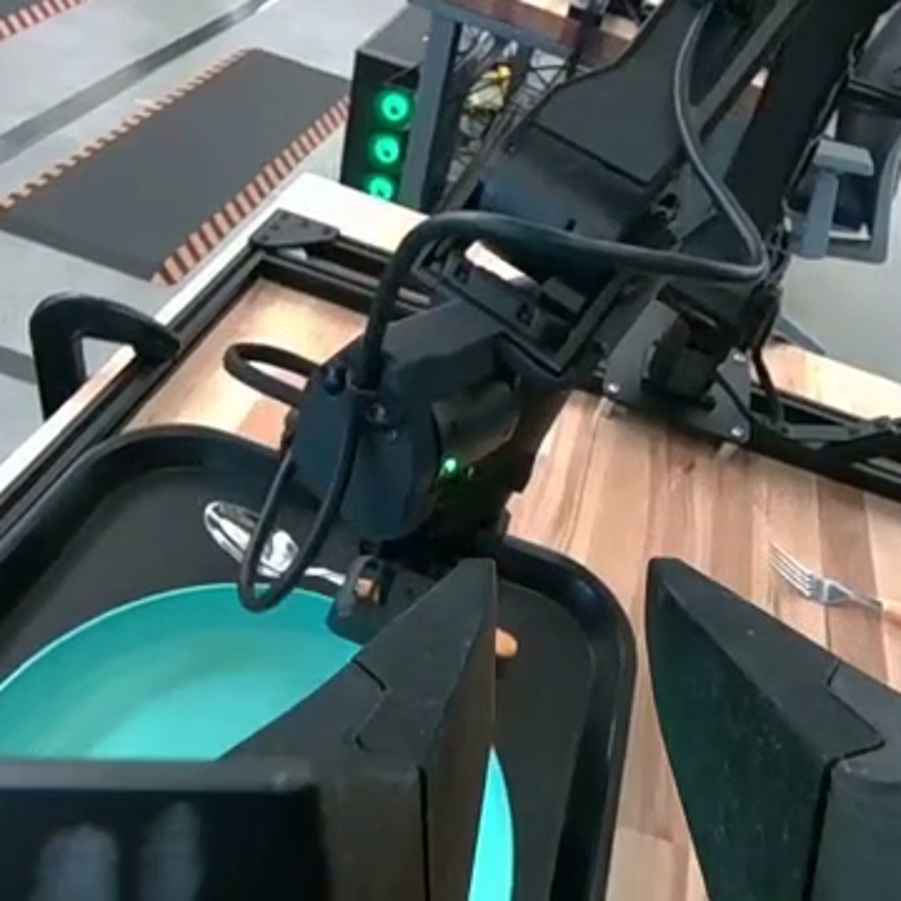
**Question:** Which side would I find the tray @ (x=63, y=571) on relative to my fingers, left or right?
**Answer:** Left.

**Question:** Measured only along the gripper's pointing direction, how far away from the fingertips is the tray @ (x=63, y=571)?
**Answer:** 12.0 inches.

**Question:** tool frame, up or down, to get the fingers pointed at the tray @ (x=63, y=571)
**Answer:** Down.

